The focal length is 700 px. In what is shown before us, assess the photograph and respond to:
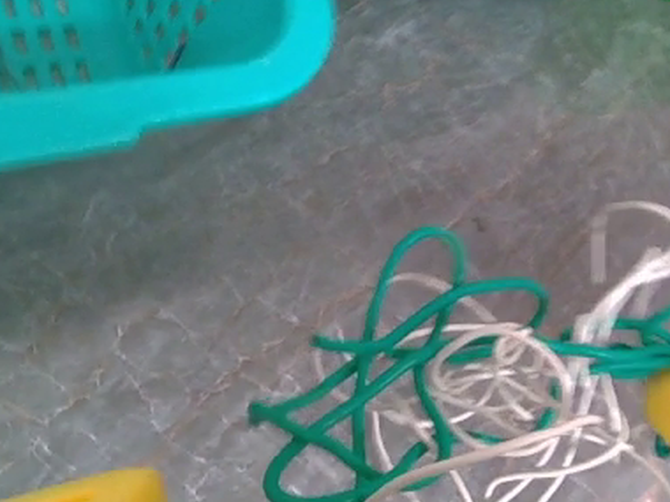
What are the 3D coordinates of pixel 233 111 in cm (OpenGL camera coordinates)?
(-2.5, 3.5, -17.7)

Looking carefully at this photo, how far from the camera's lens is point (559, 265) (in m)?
0.33

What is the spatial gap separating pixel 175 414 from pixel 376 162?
0.14 meters

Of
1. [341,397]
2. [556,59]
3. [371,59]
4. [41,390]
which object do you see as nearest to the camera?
[41,390]

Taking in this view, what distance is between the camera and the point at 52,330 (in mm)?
245

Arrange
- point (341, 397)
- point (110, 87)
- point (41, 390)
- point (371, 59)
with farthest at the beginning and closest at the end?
point (371, 59) > point (341, 397) > point (41, 390) > point (110, 87)

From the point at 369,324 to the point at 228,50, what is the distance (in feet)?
0.41

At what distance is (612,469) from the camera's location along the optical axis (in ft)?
1.02

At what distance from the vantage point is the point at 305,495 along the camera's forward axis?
0.26 meters

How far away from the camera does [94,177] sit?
265mm

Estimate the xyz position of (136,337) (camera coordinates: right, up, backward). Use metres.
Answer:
(-0.069, -0.030, -0.254)

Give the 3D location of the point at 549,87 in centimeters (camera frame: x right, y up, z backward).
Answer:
(11.7, 8.9, -36.7)

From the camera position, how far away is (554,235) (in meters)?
0.34

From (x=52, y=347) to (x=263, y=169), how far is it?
0.341ft

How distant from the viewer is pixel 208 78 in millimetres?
174

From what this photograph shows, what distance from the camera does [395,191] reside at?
1.020 ft

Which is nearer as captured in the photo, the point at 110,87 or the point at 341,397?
the point at 110,87

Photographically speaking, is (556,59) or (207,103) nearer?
(207,103)

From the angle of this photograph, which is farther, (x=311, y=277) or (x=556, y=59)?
(x=556, y=59)

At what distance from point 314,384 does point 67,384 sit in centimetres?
8.6

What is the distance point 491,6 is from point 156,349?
9.83 inches

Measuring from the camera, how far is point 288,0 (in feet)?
0.63

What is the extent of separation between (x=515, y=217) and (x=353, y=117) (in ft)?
0.30
